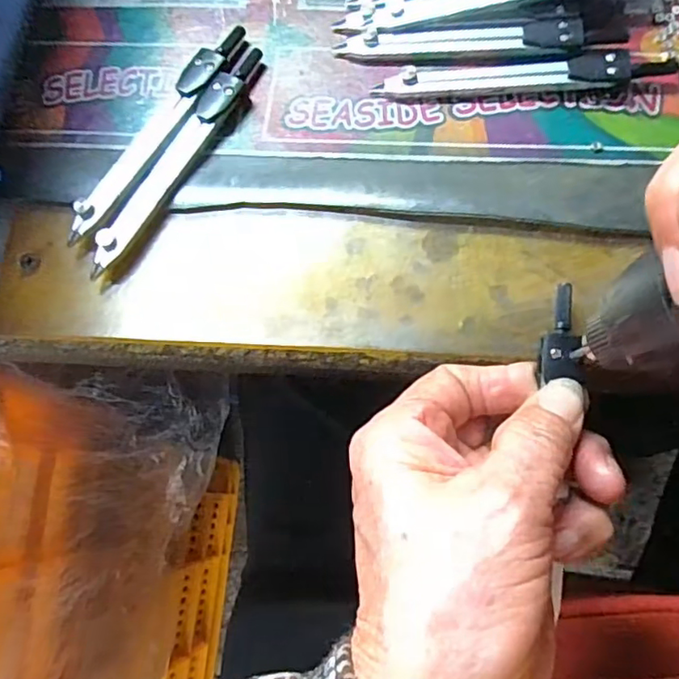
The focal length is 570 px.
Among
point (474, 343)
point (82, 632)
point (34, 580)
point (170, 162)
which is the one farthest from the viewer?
point (82, 632)

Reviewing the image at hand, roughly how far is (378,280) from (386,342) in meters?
0.03

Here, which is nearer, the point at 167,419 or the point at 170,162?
the point at 170,162

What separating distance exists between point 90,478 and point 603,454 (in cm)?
43.6

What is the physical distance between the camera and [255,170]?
230 millimetres

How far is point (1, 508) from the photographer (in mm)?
375

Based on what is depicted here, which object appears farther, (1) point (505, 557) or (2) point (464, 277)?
(2) point (464, 277)

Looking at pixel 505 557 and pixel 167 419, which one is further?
pixel 167 419

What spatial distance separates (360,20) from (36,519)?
1.296ft

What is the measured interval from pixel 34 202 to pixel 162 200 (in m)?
0.05

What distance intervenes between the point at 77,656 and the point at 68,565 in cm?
7.3

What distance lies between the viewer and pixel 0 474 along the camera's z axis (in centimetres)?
37.2

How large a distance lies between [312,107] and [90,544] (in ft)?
1.35

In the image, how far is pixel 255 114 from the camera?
242 mm

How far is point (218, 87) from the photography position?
0.774 feet

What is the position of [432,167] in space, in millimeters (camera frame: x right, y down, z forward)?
(36, -67, 223)

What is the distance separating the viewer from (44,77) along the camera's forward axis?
25.3cm

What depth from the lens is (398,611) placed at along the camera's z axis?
0.14 meters

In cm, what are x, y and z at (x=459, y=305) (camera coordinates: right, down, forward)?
(4.4, -1.3, 21.2)

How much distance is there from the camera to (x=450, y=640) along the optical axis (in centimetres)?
13.6

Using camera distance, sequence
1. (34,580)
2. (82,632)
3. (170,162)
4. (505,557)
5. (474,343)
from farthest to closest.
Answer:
(82,632) → (34,580) → (170,162) → (474,343) → (505,557)

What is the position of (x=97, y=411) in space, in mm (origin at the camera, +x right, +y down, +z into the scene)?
(-193, 58, 456)

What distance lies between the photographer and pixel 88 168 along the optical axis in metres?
0.23
